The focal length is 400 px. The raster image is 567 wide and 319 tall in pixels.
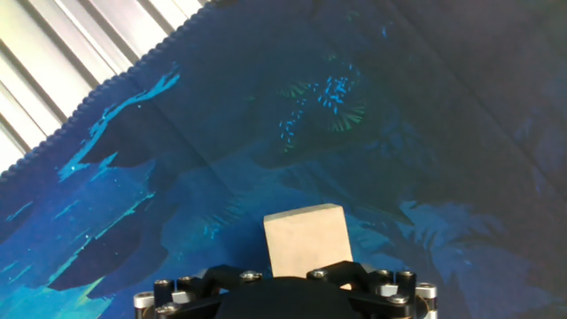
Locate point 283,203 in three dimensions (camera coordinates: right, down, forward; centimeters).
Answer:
(-0.3, 3.3, 34.9)

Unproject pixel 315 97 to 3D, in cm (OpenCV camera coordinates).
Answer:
(2.6, -6.0, 35.6)

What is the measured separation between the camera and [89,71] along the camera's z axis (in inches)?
13.81

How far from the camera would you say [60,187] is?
342 millimetres

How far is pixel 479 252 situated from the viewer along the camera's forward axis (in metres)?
0.35

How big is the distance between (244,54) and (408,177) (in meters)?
0.18

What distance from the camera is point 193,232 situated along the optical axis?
34.3 centimetres

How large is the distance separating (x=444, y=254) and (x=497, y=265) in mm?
48

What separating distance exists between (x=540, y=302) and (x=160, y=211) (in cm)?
34.1

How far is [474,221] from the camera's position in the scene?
1.162 ft

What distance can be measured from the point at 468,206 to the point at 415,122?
0.09 meters

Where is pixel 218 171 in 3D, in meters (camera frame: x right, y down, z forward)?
(-0.060, 0.005, 0.348)

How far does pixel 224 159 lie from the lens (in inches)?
13.73

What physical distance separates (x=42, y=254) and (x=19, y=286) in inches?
1.28

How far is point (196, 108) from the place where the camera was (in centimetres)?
35.1

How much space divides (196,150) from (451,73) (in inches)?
9.37

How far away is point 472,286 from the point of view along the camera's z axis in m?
0.35

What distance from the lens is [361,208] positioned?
35.1cm
